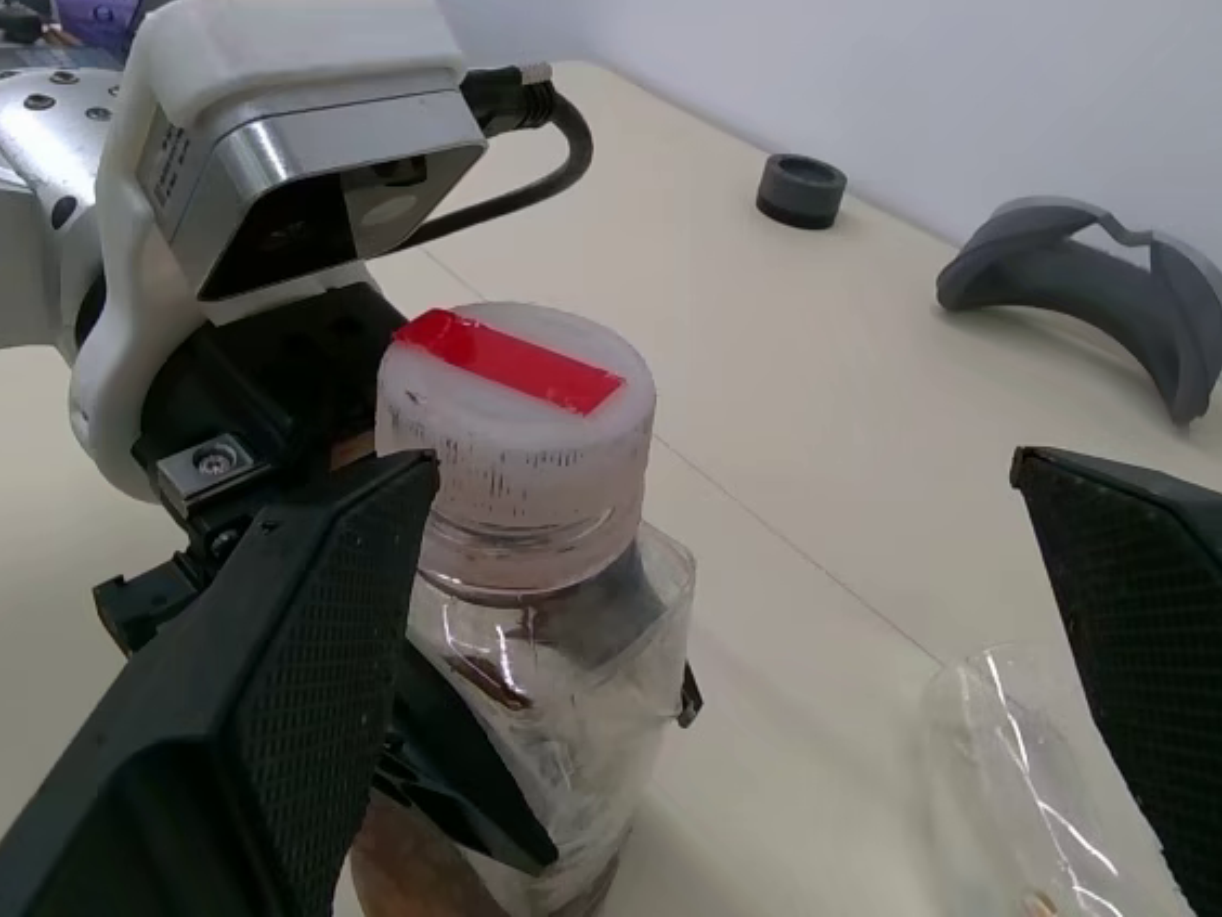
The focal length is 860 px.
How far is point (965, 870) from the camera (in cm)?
26.2
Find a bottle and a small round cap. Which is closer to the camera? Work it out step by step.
Bottle: at (549, 601), depth ≈ 12.5 cm
Small round cap: at (804, 189), depth ≈ 64.5 cm
Comparison: 12.5 < 64.5
Answer: bottle
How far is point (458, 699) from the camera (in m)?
0.12
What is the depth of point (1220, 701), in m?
0.07
